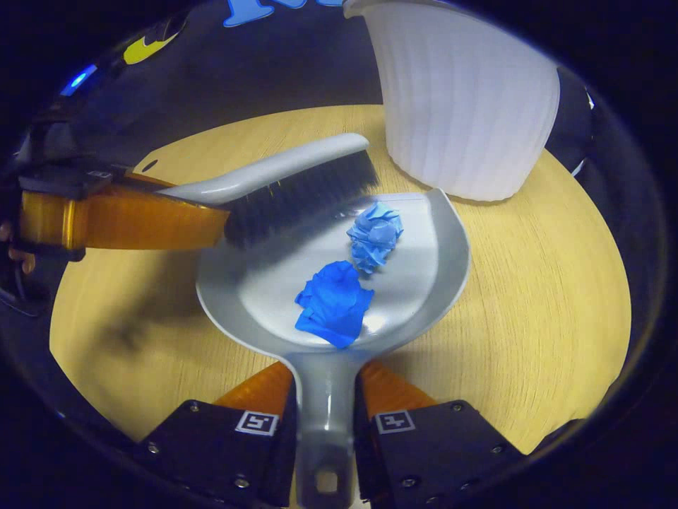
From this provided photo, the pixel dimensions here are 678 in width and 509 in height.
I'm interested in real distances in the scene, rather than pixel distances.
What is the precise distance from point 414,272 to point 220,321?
5.38 inches

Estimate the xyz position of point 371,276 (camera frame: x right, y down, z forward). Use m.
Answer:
(0.024, 0.018, 0.165)

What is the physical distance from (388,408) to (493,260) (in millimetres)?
161

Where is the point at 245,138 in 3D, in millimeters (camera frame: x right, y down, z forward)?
(-160, -241, 347)

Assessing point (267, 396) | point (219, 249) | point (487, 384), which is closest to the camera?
point (267, 396)

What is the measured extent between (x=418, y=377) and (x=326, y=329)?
72mm

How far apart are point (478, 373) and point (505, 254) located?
0.12m

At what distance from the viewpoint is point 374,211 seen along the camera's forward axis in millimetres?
174

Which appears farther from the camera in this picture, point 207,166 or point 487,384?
point 207,166

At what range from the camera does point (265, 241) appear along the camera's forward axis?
0.593ft

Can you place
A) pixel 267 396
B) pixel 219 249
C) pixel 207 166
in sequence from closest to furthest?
1. pixel 267 396
2. pixel 219 249
3. pixel 207 166

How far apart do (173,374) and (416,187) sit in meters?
0.31

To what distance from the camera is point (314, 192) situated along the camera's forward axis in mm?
179

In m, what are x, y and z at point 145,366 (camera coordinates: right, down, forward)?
(-0.179, 0.114, 0.134)

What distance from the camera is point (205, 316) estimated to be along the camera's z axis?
0.531 feet

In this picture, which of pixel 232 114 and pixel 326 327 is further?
pixel 232 114

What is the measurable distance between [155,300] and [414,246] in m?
0.25

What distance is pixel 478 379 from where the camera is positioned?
11.6 centimetres

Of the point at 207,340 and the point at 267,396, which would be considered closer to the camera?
the point at 267,396

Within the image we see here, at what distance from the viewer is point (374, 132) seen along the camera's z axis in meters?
0.31

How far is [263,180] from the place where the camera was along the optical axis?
4.67 inches

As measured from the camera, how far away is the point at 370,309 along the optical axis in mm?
151

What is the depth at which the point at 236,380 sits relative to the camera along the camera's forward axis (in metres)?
0.13
